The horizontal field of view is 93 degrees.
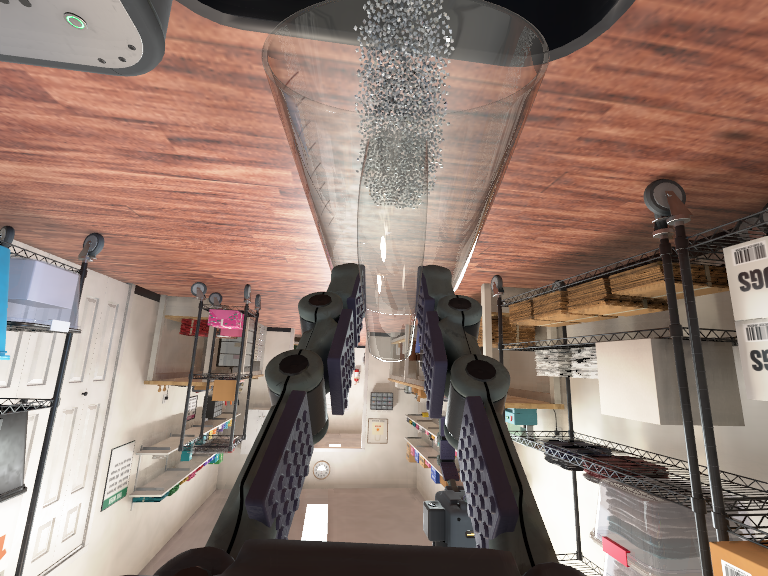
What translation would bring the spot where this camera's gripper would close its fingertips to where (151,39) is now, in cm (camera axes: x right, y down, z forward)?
(-28.5, -31.2, 30.7)

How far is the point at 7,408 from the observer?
58.57 inches

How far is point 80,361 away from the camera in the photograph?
2618 mm

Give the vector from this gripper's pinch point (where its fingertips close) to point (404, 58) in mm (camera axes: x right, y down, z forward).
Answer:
(9, -140, 70)

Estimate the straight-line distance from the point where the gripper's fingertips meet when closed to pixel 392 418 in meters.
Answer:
7.01

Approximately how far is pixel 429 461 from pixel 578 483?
273.9cm

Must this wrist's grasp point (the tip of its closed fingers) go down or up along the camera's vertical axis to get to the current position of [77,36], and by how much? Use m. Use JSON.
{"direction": "up", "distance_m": 0.314}

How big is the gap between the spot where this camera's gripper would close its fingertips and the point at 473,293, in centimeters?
305.1

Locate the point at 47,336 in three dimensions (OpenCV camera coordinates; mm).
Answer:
(-2111, 304, 2300)

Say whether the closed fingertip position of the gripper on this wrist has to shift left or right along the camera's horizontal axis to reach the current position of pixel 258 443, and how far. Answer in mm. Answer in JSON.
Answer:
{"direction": "left", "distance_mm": 28}

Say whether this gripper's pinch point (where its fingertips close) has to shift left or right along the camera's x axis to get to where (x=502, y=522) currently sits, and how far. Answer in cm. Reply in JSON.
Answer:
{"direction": "right", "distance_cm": 1.9}

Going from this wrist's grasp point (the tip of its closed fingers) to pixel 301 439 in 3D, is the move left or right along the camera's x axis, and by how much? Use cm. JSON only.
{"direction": "left", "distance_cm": 2.1}

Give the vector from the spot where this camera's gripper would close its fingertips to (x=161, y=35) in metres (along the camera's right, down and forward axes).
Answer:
(-0.276, -0.319, 0.311)

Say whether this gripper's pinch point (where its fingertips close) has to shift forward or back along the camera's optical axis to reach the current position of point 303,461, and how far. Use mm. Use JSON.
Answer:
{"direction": "back", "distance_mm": 51}

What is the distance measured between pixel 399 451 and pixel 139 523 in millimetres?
4094

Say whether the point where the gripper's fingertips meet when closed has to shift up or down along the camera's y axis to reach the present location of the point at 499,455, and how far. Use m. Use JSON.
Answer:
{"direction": "down", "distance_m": 0.025}

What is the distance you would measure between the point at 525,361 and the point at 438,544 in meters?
2.96

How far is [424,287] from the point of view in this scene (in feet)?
0.44

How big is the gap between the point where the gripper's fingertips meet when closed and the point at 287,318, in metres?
5.41

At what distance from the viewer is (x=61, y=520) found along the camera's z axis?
2.53m
